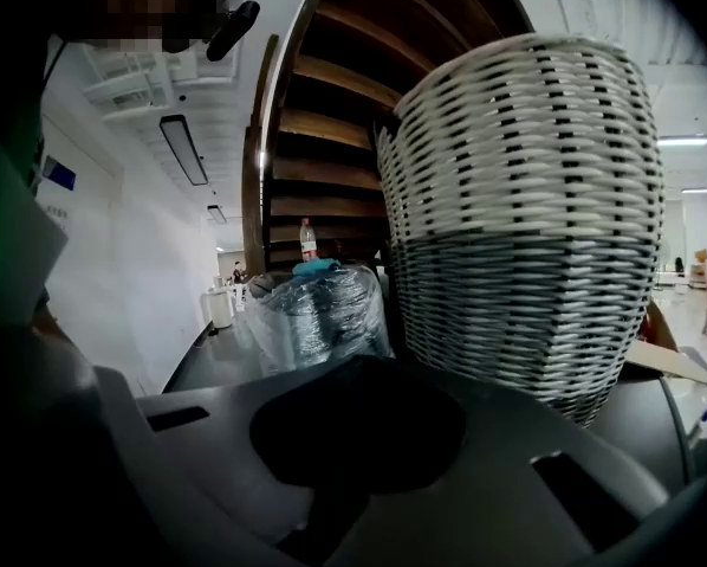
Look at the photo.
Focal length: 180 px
the surface at [460, 347] distance from lens (millimetres) = 155
camera range gap the surface at [376, 182] over the surface at [482, 247] (millimetres) = 1139
distance between the bottle @ [306, 240] and the surface at [212, 240] (millimetres) = 5751
